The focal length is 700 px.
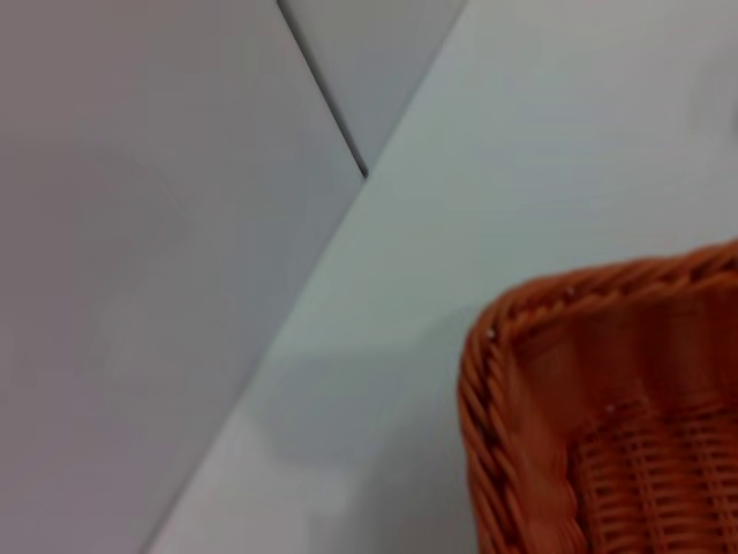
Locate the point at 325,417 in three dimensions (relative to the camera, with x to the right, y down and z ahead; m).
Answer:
(-0.019, 0.075, 0.384)

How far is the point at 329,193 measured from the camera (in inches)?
16.29

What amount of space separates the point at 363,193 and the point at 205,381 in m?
0.15

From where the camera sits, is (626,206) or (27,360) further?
(626,206)

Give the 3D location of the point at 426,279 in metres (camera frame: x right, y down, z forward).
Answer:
(0.037, 0.000, 0.397)

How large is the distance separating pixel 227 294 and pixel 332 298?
0.07m

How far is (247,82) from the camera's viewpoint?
0.33 m

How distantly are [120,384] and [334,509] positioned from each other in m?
0.13

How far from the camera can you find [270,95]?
34.7 cm

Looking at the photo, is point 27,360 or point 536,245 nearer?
point 27,360

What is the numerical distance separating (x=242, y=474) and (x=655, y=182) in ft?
0.90

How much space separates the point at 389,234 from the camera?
416mm

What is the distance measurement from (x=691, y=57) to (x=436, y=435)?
0.27m

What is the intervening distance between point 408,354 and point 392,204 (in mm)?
96

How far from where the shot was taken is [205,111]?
12.30 inches

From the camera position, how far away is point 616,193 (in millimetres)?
385

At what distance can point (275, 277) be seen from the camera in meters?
0.39

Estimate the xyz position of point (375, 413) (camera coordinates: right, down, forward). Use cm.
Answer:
(0.8, 7.2, 37.7)

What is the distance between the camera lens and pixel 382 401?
1.240 feet

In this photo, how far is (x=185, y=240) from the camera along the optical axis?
0.33m

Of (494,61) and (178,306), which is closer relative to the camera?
(178,306)
